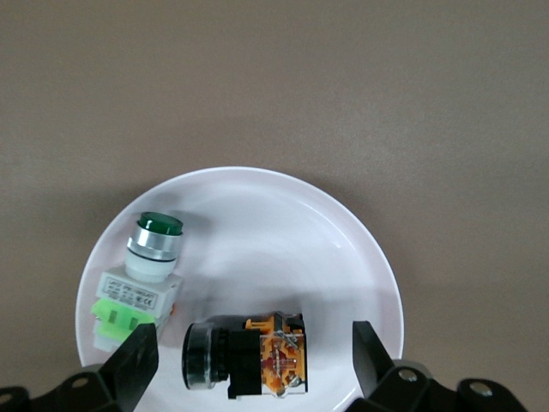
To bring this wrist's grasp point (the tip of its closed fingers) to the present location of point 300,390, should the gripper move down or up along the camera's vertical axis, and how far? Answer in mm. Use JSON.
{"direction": "down", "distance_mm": 42}

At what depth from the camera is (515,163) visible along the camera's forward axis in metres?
0.194

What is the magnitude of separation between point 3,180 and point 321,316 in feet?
0.708

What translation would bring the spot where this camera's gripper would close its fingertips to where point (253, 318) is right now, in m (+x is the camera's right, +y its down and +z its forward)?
(-0.003, 0.009, 0.044)

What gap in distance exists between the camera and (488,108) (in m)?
0.192

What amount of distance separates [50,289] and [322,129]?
0.200 m

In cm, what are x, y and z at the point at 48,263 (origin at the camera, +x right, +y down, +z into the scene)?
(-14.5, 3.6, 21.0)

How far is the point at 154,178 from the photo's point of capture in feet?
0.665

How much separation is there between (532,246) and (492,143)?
0.067 meters

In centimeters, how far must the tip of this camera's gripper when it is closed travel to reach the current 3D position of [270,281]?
4.4

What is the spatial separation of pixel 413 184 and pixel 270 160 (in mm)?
87

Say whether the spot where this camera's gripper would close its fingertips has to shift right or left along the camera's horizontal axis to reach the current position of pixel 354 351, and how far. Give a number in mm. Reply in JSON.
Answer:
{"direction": "right", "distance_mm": 45}

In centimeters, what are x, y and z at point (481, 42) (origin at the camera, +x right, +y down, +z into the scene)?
(11.8, -9.5, 18.9)

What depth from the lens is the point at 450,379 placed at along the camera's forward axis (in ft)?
0.679

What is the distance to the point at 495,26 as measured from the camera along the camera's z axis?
18.8 cm

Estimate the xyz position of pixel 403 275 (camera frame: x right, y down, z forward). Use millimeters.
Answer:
(78, 42, 202)

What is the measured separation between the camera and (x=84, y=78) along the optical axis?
0.652 ft

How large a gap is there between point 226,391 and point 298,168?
0.490ft

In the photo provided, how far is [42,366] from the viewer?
0.707 ft

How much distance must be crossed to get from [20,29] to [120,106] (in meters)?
0.074

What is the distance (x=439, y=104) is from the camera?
193 mm

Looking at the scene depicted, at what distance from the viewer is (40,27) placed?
7.75 inches
